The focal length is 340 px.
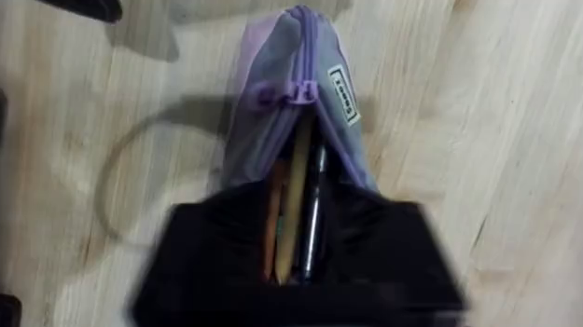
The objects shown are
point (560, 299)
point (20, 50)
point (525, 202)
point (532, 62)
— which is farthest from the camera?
point (560, 299)

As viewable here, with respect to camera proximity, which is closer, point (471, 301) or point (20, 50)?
point (20, 50)

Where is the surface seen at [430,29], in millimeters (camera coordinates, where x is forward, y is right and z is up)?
(272, 112, 109)

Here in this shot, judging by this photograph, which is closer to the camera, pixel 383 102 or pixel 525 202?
pixel 383 102

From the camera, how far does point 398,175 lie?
0.297 m

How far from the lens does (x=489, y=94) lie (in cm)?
28.8

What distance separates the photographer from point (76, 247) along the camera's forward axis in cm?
29.0

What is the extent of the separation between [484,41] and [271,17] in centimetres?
17.7

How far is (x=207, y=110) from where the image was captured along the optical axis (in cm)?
27.4

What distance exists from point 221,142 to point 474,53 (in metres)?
0.221

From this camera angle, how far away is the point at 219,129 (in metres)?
0.278

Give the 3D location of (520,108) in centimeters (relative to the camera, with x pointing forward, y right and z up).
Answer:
(29.3, 19.8, 4.8)

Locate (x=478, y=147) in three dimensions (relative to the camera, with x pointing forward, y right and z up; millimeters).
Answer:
(297, 164, 14)

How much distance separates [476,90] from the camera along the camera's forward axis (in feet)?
0.939

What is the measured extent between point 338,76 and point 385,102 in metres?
0.068

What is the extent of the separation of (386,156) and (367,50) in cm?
8.9

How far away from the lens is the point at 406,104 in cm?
28.4

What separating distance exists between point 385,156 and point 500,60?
124 mm

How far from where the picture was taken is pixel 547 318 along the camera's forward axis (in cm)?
34.0

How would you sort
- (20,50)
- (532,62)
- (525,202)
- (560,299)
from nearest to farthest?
(20,50) → (532,62) → (525,202) → (560,299)

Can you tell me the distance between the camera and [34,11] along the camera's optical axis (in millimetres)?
251

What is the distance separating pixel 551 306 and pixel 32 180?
1.603ft

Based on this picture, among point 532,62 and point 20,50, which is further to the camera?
point 532,62
